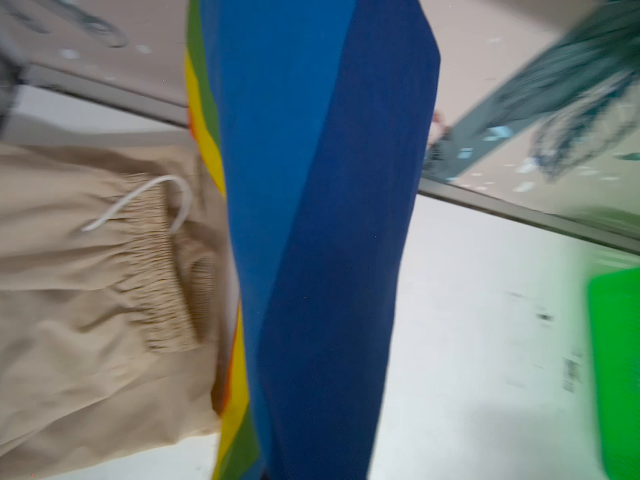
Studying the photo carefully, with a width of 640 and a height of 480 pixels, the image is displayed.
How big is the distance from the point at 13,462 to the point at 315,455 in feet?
1.135

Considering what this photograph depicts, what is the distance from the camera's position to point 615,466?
424 mm

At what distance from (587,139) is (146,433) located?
591mm

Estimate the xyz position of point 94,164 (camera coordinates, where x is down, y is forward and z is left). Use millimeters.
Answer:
(-75, 275, 241)

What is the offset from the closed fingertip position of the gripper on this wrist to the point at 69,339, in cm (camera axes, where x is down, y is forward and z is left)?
(3.4, 13.8, 22.0)

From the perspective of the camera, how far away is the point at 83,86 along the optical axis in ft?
1.055

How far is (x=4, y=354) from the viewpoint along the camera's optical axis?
0.223 metres

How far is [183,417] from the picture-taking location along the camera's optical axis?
0.272m

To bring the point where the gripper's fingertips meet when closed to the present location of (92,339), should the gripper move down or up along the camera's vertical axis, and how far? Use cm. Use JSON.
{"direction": "down", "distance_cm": 3.6}

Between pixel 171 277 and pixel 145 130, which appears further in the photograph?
pixel 145 130

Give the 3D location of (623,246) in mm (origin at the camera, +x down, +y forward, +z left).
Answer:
(11, 555, -593)

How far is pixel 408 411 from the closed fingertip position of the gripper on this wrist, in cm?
34.1

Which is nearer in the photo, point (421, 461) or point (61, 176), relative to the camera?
point (61, 176)

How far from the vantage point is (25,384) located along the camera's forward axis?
8.87 inches

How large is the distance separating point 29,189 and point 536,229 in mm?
688

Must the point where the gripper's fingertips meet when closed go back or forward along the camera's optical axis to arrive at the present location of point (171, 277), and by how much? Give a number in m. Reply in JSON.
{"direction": "forward", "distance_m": 0.164}

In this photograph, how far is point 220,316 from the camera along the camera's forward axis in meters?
0.314

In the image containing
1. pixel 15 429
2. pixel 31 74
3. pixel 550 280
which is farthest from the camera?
pixel 550 280

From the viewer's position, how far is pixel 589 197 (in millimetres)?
470

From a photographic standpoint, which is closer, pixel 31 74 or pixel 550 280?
pixel 31 74

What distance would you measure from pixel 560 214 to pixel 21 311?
0.785 metres

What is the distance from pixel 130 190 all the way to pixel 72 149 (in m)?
0.090

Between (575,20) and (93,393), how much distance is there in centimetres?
51.6

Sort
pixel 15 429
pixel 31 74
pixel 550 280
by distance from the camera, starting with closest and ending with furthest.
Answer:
1. pixel 15 429
2. pixel 31 74
3. pixel 550 280

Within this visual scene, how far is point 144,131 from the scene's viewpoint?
1.058 ft

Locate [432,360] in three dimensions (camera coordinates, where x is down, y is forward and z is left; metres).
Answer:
(0.158, 0.390, -0.157)

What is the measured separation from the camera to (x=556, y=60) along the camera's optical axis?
0.257m
